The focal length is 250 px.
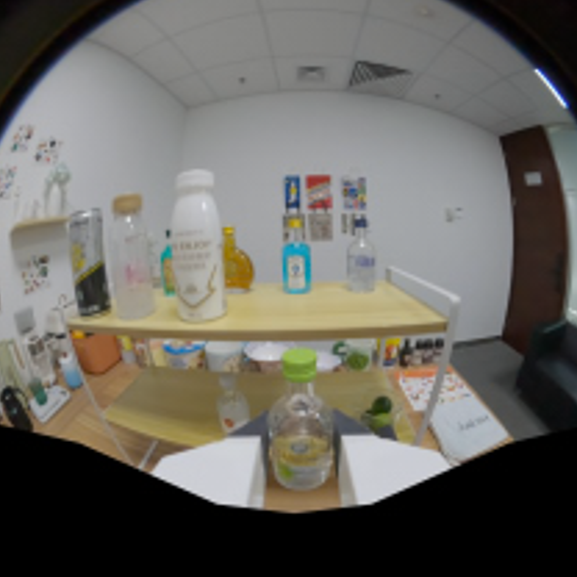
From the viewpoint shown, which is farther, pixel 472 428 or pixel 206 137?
pixel 206 137

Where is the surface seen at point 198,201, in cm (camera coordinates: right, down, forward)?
(-8.3, -8.1, 20.4)

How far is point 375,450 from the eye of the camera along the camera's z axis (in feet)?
0.238

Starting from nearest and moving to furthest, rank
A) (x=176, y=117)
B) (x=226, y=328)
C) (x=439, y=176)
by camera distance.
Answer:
(x=226, y=328), (x=176, y=117), (x=439, y=176)

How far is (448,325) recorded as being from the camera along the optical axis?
0.189 m

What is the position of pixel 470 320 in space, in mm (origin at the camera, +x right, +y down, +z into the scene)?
(1930, 325, 2029)

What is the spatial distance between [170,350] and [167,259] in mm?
413

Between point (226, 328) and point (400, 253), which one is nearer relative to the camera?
point (226, 328)

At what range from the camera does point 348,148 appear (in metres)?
1.783

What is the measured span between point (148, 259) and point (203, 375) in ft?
0.859

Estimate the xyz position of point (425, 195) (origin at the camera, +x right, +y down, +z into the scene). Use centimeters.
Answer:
(122.9, -85.1, 181.6)

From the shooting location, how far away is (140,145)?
1.225 metres

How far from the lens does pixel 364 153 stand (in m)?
1.783

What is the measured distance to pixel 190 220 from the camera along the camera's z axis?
0.660 ft

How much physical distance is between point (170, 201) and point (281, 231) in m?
0.991

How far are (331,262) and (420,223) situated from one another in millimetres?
895

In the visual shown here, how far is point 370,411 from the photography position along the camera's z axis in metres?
0.268

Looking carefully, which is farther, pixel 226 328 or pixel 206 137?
pixel 206 137

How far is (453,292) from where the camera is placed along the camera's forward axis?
198.5 centimetres

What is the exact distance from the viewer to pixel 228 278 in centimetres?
32.8

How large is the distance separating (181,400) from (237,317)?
225 mm

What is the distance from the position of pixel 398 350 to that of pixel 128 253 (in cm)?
71.4

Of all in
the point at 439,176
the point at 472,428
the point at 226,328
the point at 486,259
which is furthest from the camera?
the point at 486,259
